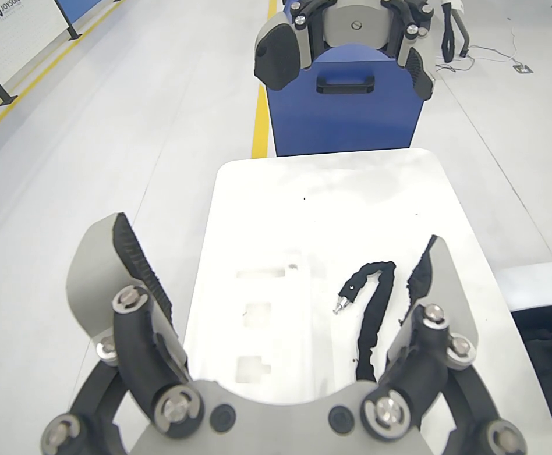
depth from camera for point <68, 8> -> 3245 mm
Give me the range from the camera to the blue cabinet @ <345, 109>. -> 726 mm
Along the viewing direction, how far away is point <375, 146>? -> 804 mm
